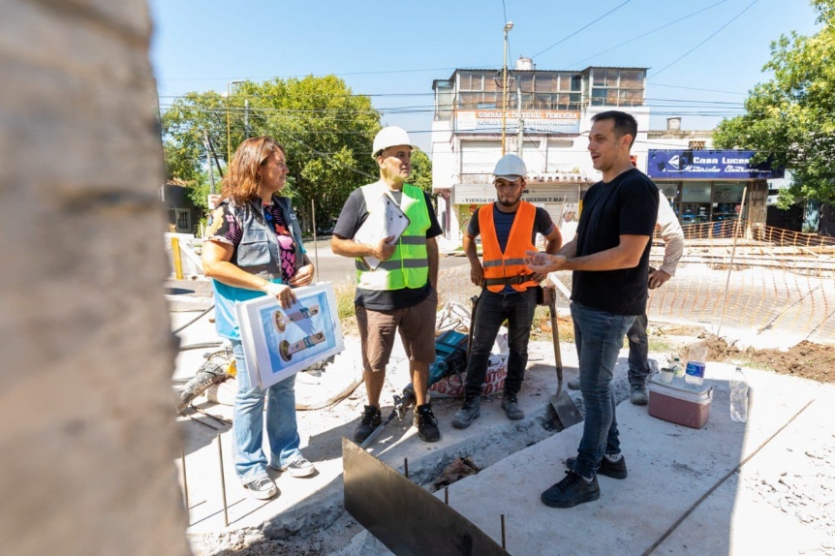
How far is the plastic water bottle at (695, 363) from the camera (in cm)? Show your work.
Endpoints: (698, 341), (694, 384)
Physical size ≈ 33.0 cm
Size in the image = √((698 - 694)² + (384 - 341)²) = 43 px
Focal length ≈ 500 px
Distance = focal length × physical size / size in the image = 500 × 33.0 / 43 = 383.7 cm
